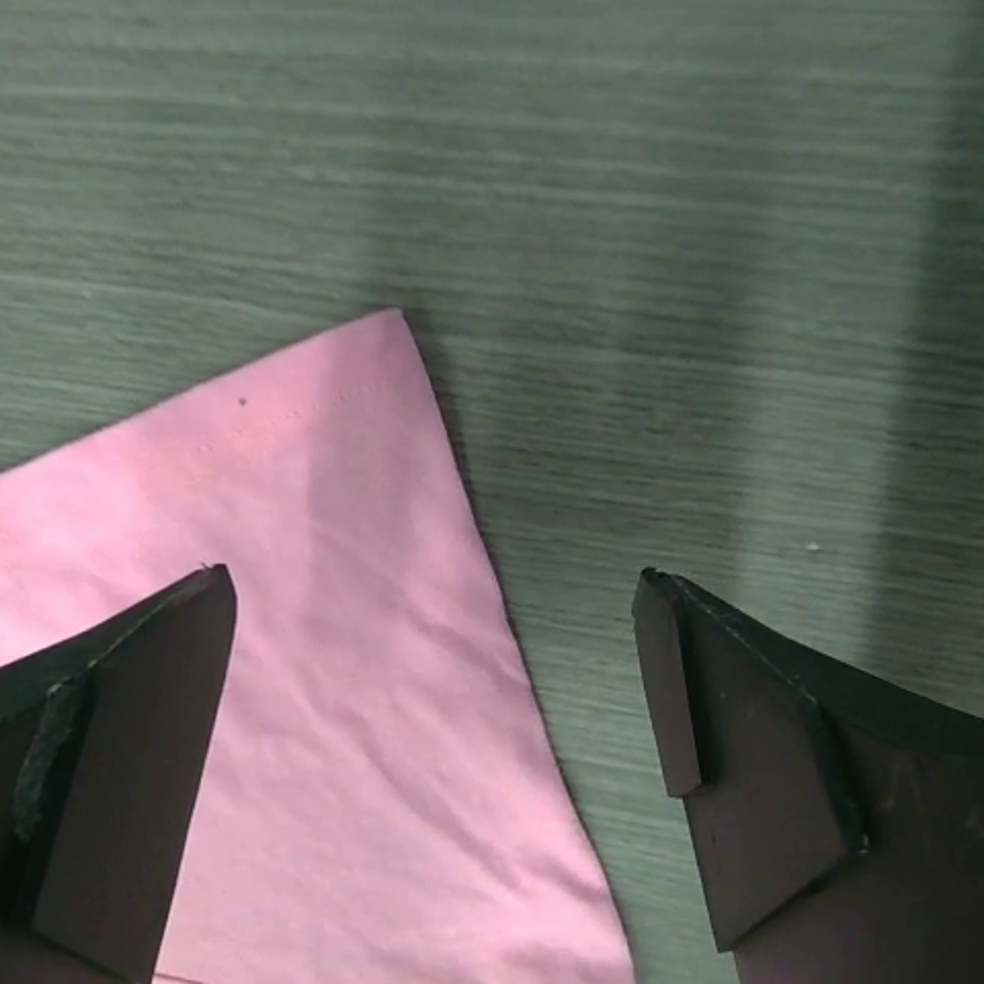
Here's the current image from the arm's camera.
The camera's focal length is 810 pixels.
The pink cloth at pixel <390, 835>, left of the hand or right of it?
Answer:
My answer: left.
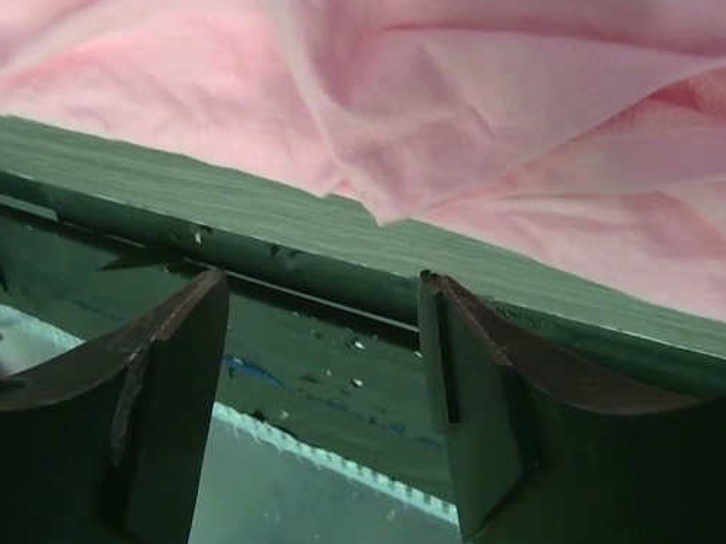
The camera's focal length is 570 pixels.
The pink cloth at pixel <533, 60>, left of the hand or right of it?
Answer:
My answer: right.
